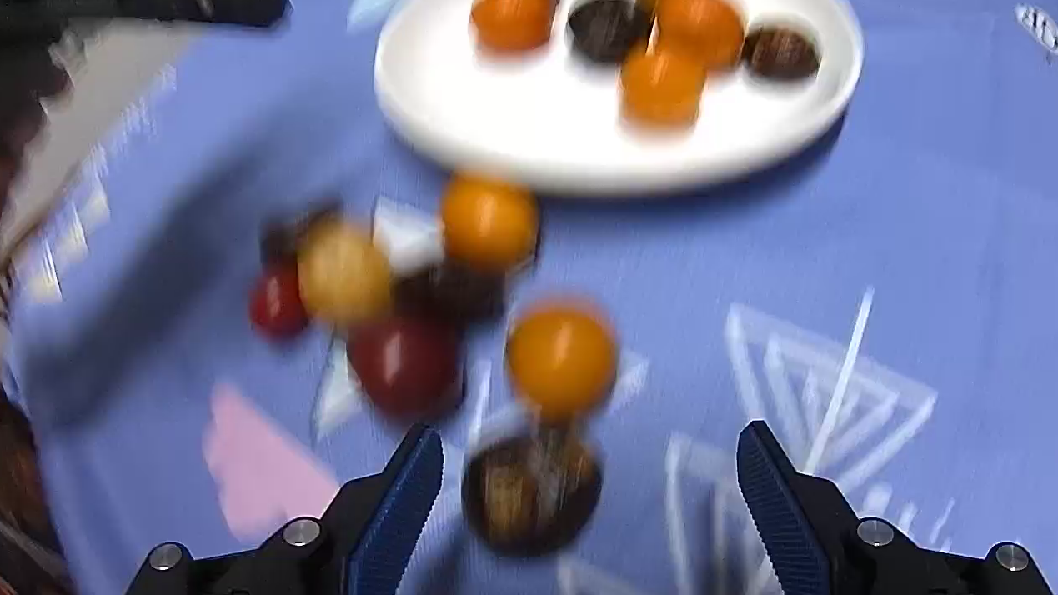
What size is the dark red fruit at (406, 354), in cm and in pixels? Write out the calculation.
Real span ≈ 3.8 cm
Opposite edges: (390, 314), (435, 422)
Span in the image = sqrt((435 - 390)^2 + (422 - 314)^2) = 117 px
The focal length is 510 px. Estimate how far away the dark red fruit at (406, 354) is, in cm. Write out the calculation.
Depth = focal length * real span / span in the image = 510 * 3.8 / 117 = 16.6 cm
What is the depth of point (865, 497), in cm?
14.5
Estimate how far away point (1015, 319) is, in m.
0.16
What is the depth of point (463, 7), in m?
0.28
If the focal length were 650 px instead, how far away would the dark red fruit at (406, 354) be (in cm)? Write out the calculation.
Depth = focal length * real span / span in the image = 650 * 3.8 / 117 = 21.1 cm
